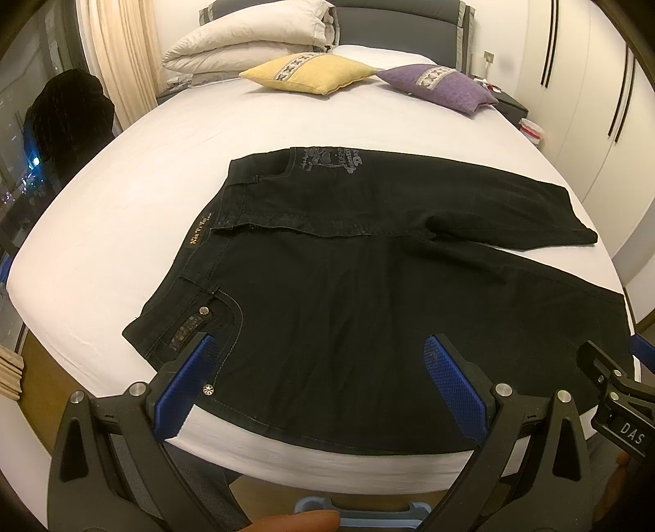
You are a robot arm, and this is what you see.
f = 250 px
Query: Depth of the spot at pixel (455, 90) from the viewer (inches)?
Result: approx. 23.3 inches
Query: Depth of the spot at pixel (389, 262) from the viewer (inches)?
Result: approx. 10.6 inches
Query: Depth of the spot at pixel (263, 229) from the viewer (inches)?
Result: approx. 12.5 inches
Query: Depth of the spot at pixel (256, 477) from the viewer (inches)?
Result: approx. 6.6 inches
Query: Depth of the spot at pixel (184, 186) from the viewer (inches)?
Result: approx. 16.8 inches
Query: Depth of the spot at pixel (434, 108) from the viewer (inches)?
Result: approx. 26.5 inches
